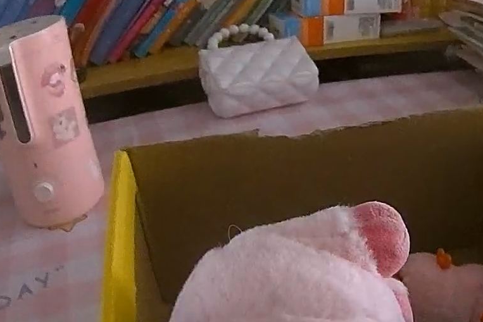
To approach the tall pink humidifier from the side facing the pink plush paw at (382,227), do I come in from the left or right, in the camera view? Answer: Right
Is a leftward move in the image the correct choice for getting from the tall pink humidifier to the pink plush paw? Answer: No
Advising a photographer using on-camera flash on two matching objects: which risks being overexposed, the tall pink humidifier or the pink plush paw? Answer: The pink plush paw
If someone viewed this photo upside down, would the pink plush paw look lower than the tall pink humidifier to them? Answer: No
